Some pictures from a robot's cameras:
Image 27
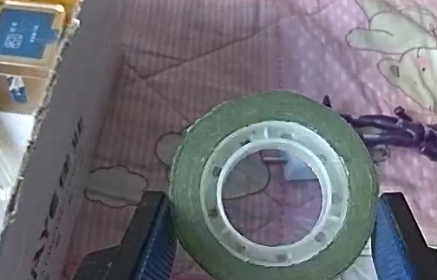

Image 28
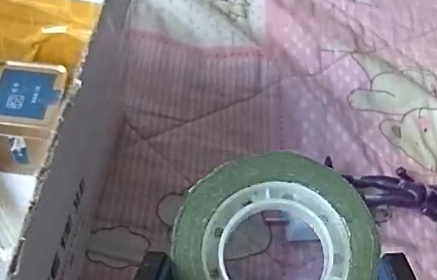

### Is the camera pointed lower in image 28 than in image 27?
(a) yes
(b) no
b

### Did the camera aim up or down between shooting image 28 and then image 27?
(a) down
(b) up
a

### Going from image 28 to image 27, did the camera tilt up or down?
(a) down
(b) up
a

